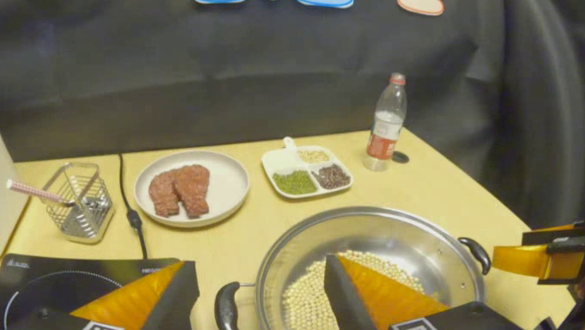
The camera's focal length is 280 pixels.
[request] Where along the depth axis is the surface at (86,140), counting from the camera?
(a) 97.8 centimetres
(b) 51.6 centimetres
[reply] b
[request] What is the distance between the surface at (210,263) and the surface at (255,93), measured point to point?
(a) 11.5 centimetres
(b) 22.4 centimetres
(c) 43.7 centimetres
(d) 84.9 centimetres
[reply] c
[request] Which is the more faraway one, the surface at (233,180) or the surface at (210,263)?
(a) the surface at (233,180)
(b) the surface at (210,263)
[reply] a
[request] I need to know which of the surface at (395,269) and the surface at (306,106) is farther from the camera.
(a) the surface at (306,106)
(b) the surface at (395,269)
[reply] a
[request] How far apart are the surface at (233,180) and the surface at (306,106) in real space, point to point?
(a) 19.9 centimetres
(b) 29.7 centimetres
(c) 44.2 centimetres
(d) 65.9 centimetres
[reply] b
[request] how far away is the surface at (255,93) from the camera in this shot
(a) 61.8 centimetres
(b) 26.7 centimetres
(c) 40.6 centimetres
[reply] a
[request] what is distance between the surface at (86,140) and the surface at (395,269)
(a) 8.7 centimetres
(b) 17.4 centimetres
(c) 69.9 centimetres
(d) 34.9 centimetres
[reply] c
